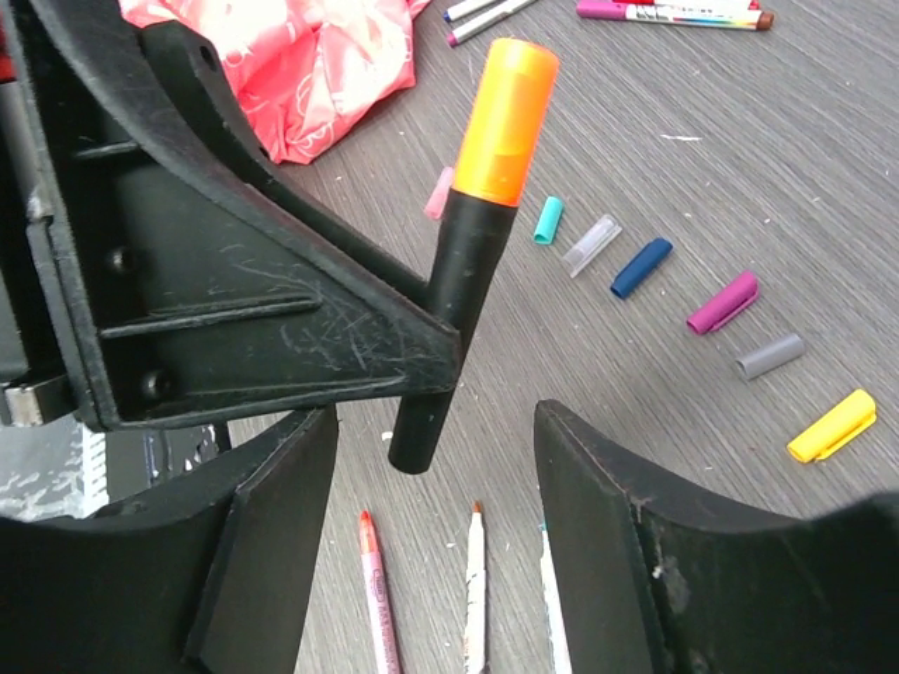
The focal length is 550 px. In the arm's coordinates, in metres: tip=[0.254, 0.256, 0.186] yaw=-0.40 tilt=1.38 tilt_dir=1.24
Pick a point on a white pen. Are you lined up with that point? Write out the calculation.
White pen: pixel (475, 575)
Where the gripper would land, going straight down: (433, 409)
Gap right in the image ≈ -0.041 m, ignoring height (the point only appears right of the landing spot because of the viewpoint)
Gap up in the image ≈ -0.026 m
Image right, in the arm's axes = (cos(yaw), sin(yaw)) = (cos(-0.40), sin(-0.40)) = (0.921, -0.389)
Image up, in the arm's axes = (-sin(yaw), cos(yaw)) = (0.389, 0.921)
Move = gap right × image right + gap up × image up = -0.041 × (0.921, -0.389) + (-0.026) × (0.389, 0.921) = (-0.048, -0.008) m
Target = tip + move = (0.254, 0.256) + (-0.048, -0.008) = (0.206, 0.248) m
Length of the move = √((-0.048)² + (-0.008)²) = 0.049 m
Lined up (within 0.02 m)? 0.049 ≥ 0.02, so no
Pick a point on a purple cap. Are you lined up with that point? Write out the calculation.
Purple cap: pixel (740, 294)
Where the gripper would land, going straight down: (433, 409)
Gap right in the image ≈ 0.115 m
Gap up in the image ≈ 0.105 m
Image right, in the arm's axes = (cos(yaw), sin(yaw)) = (cos(-0.40), sin(-0.40)) = (0.921, -0.389)
Image up, in the arm's axes = (-sin(yaw), cos(yaw)) = (0.389, 0.921)
Move = gap right × image right + gap up × image up = 0.115 × (0.921, -0.389) + 0.105 × (0.389, 0.921) = (0.147, 0.052) m
Target = tip + move = (0.254, 0.256) + (0.147, 0.052) = (0.401, 0.308) m
Length of the move = √(0.147² + 0.052²) = 0.156 m
Lined up (within 0.02 m)? 0.156 ≥ 0.02, so no
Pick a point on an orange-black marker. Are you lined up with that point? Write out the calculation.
Orange-black marker: pixel (520, 70)
Where the gripper would land, going straight down: (433, 409)
Gap right in the image ≈ 0.040 m
Gap up in the image ≈ 0.046 m
Image right, in the arm's axes = (cos(yaw), sin(yaw)) = (cos(-0.40), sin(-0.40)) = (0.921, -0.389)
Image up, in the arm's axes = (-sin(yaw), cos(yaw)) = (0.389, 0.921)
Move = gap right × image right + gap up × image up = 0.040 × (0.921, -0.389) + 0.046 × (0.389, 0.921) = (0.055, 0.027) m
Target = tip + move = (0.254, 0.256) + (0.055, 0.027) = (0.309, 0.283) m
Length of the move = √(0.055² + 0.027²) = 0.061 m
Lined up (within 0.02 m)? 0.061 ≥ 0.02, so no
